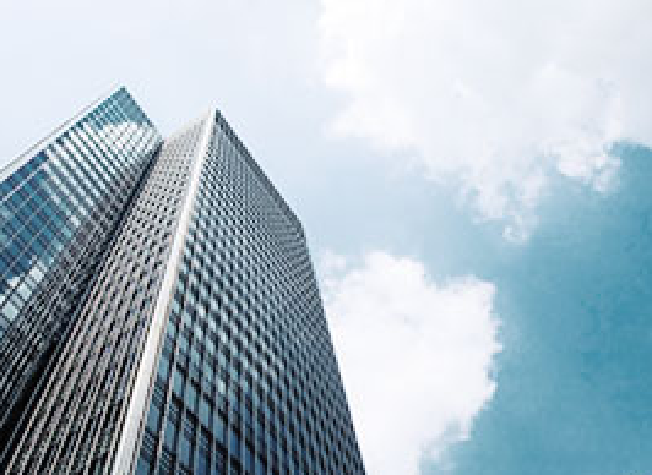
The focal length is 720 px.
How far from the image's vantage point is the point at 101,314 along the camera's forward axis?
60.8m

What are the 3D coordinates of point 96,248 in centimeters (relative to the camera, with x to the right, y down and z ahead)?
(-2474, 144, 8139)

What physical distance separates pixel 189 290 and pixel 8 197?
65.3ft

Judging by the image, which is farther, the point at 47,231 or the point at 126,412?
the point at 47,231

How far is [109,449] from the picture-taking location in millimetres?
35276

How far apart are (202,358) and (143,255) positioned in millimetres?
20056

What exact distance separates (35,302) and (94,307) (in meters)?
5.74

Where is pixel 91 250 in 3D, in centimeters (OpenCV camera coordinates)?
(-2467, 167, 7949)

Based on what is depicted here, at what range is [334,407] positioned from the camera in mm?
74032

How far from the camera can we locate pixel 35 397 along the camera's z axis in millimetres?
55644

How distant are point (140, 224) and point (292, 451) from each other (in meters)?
36.1

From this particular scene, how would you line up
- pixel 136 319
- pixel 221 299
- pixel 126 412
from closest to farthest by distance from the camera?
pixel 126 412 → pixel 136 319 → pixel 221 299

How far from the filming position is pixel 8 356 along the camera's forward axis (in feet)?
174

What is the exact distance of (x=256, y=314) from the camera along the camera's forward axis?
222 feet

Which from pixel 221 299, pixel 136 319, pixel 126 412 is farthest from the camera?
pixel 221 299

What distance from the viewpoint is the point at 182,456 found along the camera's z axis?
3768 centimetres

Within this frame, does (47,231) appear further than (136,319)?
Yes

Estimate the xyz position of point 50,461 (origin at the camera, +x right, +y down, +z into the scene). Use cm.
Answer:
(-1506, 1248, 4075)

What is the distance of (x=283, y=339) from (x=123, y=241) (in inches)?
824

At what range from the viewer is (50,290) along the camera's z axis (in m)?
64.9

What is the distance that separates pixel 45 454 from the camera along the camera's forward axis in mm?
42647

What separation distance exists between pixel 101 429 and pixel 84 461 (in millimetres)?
2394
